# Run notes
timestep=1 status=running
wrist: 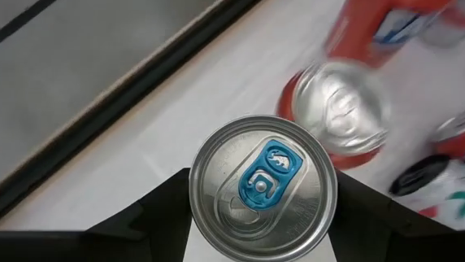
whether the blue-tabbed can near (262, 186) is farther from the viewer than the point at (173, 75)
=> No
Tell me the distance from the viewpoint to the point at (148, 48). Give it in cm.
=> 121.1
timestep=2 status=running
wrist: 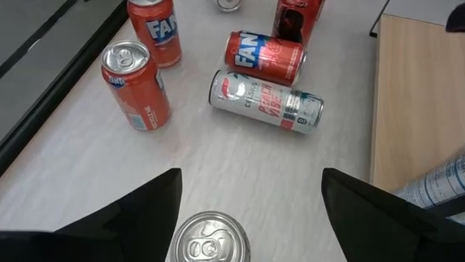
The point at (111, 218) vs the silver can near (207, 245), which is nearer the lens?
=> point at (111, 218)
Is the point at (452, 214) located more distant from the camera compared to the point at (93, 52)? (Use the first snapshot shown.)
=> No
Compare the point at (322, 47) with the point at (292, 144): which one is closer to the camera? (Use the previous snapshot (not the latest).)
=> point at (292, 144)
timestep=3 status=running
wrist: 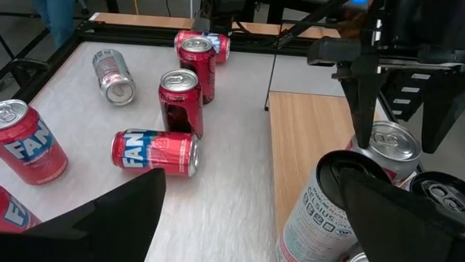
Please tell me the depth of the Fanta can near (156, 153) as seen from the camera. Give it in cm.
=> 36.9
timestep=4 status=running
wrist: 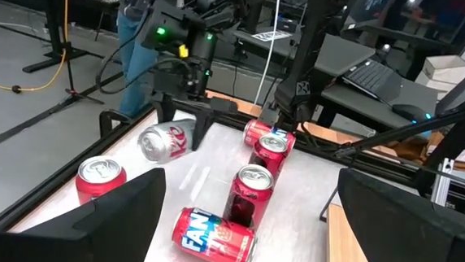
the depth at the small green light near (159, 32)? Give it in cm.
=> 38.0
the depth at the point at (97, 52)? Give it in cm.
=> 296.1
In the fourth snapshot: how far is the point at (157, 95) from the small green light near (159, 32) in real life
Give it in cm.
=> 10.9
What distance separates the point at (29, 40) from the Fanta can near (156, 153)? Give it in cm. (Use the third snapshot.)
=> 252.3
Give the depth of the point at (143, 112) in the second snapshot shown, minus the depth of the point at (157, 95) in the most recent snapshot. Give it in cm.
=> -10.4
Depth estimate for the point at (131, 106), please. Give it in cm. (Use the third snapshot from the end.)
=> 33.0
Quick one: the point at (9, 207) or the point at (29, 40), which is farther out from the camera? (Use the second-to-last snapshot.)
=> point at (29, 40)
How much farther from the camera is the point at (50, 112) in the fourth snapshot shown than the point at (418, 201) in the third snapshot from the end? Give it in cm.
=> 164.6
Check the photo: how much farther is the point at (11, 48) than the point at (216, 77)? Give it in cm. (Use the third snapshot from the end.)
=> 124.2
